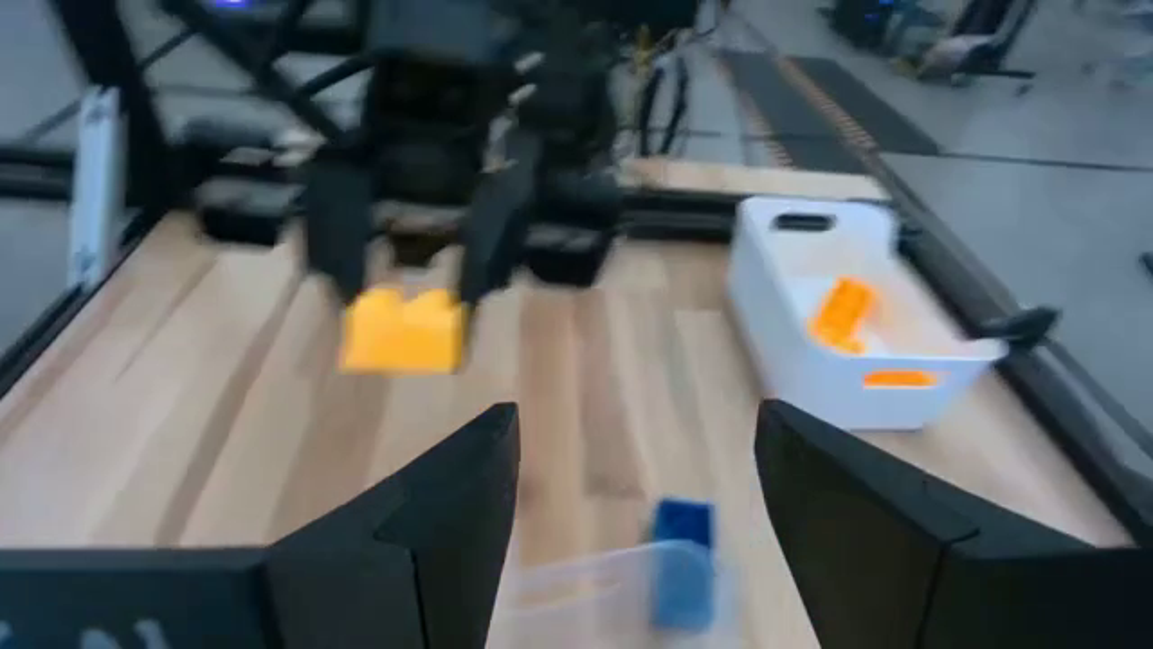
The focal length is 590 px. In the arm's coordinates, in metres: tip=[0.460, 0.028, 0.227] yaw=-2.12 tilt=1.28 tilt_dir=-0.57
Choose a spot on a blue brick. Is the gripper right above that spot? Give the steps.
Blue brick: pixel (681, 559)
Spot straight below the gripper: below the image
Gap right in the image ~ 0.048 m
Gap up in the image ~ 0.071 m
Image right, in the arm's axes = (cos(yaw), sin(yaw)) = (cos(-2.12), sin(-2.12)) = (-0.522, -0.853)
Image up, in the arm's axes = (-sin(yaw), cos(yaw)) = (0.853, -0.522)
Move = gap right * image right + gap up * image up = 0.048 * (-0.522, -0.853) + 0.071 * (0.853, -0.522) = (0.036, -0.078) m
Goal = tip + move = (0.460, 0.028) + (0.036, -0.078) = (0.496, -0.050) m
Distance to move = sqrt(0.036**2 + (-0.078)**2) = 0.086 m
Lined up (within 0.02 m)? 0.086 >= 0.02, so no
